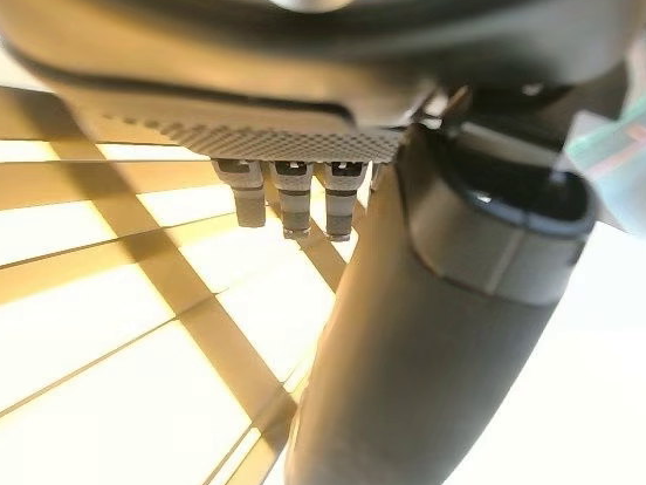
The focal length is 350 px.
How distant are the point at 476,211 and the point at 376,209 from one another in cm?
1.8

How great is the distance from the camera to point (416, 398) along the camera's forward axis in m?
0.07

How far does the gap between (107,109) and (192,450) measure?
0.13 m

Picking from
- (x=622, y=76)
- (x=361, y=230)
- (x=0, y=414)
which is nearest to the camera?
(x=622, y=76)

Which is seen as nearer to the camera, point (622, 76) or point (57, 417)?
point (622, 76)

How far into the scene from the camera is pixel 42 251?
0.444ft

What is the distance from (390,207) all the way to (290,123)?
0.02 meters

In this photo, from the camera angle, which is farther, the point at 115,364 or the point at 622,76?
the point at 115,364

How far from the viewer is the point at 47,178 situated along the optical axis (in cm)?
14.8

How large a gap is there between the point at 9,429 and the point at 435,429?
0.12 m

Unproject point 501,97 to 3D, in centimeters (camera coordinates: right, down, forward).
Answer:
(2.6, -2.1, 5.2)

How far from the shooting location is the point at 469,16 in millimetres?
42

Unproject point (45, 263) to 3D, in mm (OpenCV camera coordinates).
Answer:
(-99, 8, 134)

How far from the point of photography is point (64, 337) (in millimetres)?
126

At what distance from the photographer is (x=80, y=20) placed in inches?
1.77

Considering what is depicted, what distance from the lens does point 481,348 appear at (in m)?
0.06

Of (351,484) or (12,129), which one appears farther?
(12,129)

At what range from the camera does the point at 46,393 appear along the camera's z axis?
0.382 ft

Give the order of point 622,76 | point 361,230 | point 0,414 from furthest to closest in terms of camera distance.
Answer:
point 0,414 > point 361,230 > point 622,76

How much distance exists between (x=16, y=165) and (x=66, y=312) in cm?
6.0

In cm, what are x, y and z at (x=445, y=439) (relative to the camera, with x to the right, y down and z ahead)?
(2.4, 3.9, 6.9)

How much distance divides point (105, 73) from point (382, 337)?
2.29 inches

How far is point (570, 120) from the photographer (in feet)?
0.17
